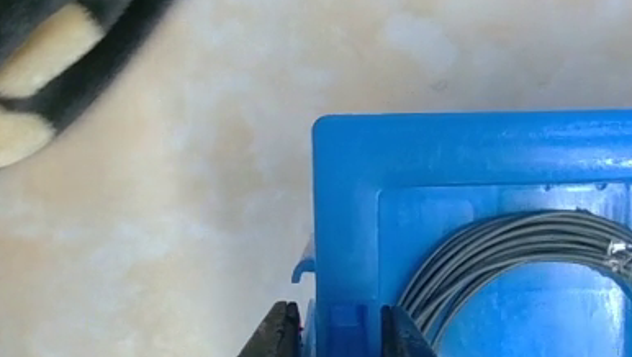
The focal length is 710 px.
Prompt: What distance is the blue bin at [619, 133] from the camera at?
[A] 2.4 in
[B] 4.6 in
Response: B

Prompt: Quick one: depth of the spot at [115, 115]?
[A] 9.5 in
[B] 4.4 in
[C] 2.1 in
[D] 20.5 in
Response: A

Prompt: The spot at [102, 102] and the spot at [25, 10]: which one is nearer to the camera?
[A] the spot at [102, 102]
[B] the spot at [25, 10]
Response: B

